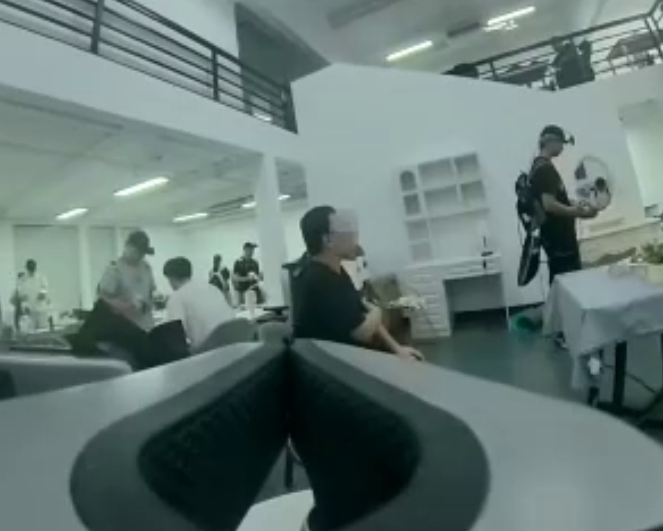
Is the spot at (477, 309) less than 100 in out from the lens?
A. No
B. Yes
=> A. No
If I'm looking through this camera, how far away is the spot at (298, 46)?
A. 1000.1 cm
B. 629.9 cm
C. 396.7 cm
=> B. 629.9 cm
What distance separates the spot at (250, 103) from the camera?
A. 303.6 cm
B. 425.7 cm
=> B. 425.7 cm
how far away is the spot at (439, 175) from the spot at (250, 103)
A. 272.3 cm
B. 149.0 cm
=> A. 272.3 cm
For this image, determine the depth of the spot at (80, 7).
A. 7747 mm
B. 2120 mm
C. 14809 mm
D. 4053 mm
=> B. 2120 mm
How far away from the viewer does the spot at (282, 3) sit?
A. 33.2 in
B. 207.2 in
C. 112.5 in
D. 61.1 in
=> B. 207.2 in
